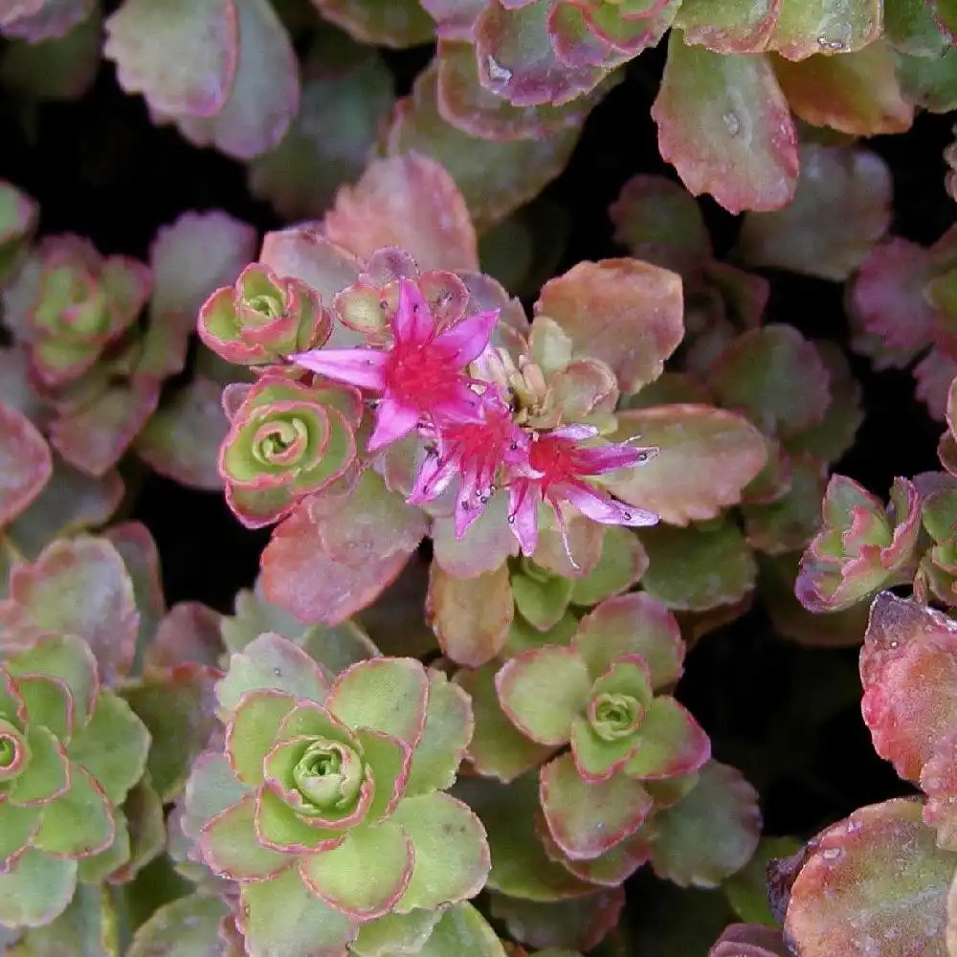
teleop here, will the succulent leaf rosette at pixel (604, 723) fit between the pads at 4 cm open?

Yes

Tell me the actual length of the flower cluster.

3 cm

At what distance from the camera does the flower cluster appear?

16 cm

